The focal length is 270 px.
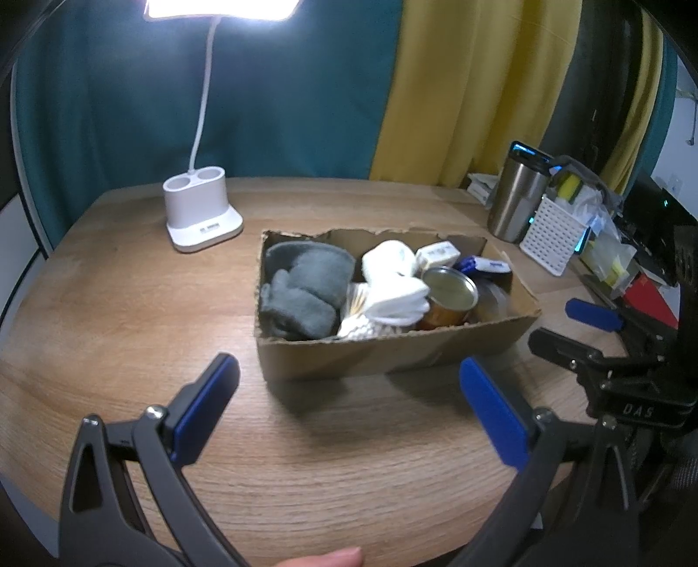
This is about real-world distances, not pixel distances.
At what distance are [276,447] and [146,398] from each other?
120mm

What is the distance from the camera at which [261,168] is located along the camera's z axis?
46.8 centimetres

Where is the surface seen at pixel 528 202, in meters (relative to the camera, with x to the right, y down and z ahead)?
(0.309, -0.136, 0.369)

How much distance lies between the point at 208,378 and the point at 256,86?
45.7 cm

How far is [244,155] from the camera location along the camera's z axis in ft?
1.438

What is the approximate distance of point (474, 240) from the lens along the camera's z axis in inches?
11.43

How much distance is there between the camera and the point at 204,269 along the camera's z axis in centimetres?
28.1

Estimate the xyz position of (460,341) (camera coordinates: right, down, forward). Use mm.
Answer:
(91, 49, 200)

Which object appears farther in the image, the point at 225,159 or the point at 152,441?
the point at 225,159

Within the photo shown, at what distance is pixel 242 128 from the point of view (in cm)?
39.6

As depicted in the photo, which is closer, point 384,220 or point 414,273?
point 414,273

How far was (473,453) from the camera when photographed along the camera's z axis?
0.565 ft

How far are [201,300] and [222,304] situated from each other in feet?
0.083

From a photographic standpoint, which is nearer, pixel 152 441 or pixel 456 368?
pixel 152 441

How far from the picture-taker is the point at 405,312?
20.5 centimetres

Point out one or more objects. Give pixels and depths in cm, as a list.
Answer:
- tin can (449, 297): 21.5 cm
- small white carton (436, 255): 24.7 cm
- Vinda tissue pack (484, 265): 24.2 cm
- steel tumbler (517, 201): 37.7 cm
- torn cardboard box (384, 353): 18.7 cm

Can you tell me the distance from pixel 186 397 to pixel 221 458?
0.390ft

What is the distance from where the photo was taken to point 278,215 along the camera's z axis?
38.6 centimetres
